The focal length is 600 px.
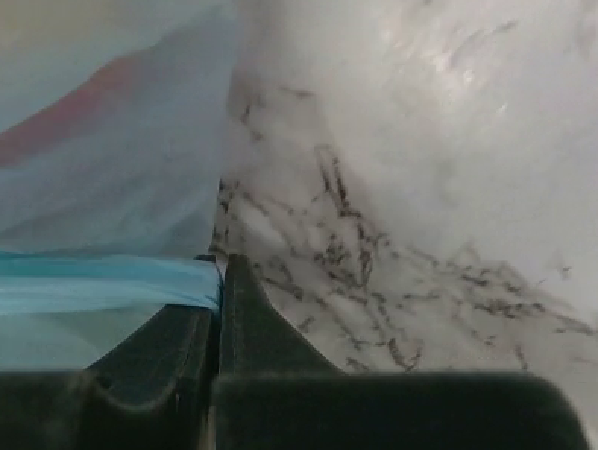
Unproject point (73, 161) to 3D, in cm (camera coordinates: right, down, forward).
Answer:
(-5.5, -1.5, 14.2)

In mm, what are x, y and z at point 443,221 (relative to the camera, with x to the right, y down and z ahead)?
(39, -1, 164)

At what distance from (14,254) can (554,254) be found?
0.459 feet

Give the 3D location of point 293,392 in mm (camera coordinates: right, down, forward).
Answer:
(0, 9, 34)

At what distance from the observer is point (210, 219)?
16.3cm

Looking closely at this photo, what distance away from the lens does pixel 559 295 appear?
171 millimetres

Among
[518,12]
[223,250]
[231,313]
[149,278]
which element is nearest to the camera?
[231,313]

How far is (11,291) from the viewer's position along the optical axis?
0.13 m

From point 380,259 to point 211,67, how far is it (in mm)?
69

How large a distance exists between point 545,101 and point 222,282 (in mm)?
93

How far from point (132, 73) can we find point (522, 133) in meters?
0.10

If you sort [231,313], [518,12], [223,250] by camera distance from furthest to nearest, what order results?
[223,250], [518,12], [231,313]

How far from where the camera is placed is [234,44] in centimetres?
14.9

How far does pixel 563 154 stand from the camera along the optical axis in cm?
15.7

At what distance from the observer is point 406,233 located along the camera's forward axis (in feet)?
0.54

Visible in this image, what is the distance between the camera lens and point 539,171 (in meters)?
0.16

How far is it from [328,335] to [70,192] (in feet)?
0.27

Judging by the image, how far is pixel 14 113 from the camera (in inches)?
5.23

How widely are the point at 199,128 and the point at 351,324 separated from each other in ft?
0.23

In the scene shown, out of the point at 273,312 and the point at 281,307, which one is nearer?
the point at 273,312

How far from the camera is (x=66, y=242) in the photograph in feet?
0.48

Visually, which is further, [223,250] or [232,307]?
[223,250]

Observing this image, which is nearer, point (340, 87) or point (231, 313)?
point (231, 313)
